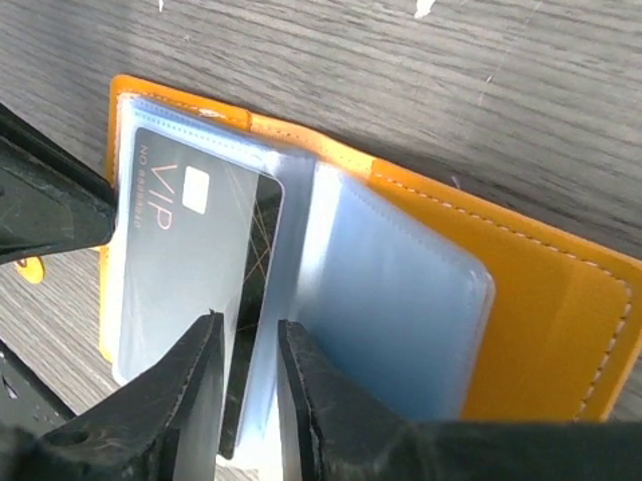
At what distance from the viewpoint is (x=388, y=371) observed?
0.120m

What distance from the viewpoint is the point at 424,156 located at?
0.130 meters

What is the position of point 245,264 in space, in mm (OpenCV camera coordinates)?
(-19, 6, 144)

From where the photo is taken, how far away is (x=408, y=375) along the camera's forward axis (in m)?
0.116

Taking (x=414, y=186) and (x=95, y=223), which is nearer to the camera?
(x=414, y=186)

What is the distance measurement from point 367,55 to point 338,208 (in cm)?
3.5

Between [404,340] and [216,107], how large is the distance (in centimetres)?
8.2

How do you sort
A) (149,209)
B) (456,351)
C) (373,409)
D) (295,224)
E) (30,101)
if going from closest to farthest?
(373,409) < (456,351) < (295,224) < (149,209) < (30,101)

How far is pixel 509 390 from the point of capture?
0.118 meters

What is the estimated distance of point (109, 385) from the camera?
0.721ft

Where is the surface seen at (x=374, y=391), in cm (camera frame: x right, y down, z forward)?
(1.1, 3.2, 12.2)

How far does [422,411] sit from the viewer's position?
0.373 ft

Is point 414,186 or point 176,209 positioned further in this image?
point 176,209

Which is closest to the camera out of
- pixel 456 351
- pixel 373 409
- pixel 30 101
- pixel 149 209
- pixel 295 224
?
pixel 373 409

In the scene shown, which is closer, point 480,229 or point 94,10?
point 480,229

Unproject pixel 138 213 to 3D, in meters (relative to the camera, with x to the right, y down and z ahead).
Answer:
(-0.053, -0.008, 0.165)

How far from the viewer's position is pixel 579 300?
0.364 feet

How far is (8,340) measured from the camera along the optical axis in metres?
0.262

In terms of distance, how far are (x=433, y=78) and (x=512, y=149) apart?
22 mm

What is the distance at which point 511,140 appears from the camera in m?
0.120

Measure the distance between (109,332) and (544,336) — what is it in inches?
5.35

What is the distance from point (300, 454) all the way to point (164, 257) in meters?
0.089

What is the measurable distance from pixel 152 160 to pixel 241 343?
0.056 metres
